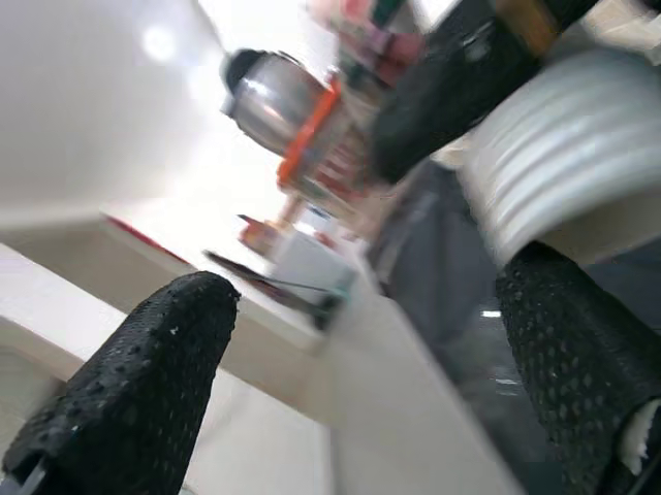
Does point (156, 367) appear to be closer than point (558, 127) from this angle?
Yes

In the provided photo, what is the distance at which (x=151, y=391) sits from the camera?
0.06 metres

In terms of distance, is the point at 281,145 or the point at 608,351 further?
the point at 281,145

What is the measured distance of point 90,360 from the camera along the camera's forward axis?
0.213 feet

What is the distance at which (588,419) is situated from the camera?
64mm

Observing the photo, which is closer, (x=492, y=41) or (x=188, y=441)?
(x=188, y=441)

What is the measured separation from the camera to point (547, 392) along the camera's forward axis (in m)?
0.07

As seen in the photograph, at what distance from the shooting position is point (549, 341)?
0.240 feet

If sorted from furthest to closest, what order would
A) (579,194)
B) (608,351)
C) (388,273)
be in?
(388,273)
(579,194)
(608,351)

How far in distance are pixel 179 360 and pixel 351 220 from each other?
3.683 ft

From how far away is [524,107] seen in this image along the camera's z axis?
3.78 inches

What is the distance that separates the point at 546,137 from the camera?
0.09m

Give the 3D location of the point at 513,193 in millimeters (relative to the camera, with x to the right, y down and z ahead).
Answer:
(40, -12, 95)

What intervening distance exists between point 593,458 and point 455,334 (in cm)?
37.0

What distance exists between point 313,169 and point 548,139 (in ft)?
3.52

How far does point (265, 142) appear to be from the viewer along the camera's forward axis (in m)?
1.17

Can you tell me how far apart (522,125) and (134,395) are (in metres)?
0.09

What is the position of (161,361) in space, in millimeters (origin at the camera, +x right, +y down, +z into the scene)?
(-28, 18, 67)

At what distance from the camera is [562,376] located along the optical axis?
0.07 metres

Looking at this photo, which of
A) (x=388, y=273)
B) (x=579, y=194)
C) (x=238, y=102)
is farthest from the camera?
(x=238, y=102)

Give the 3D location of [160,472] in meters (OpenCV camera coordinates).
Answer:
(-0.027, 0.035, 0.065)

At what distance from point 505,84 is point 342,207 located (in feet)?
3.54
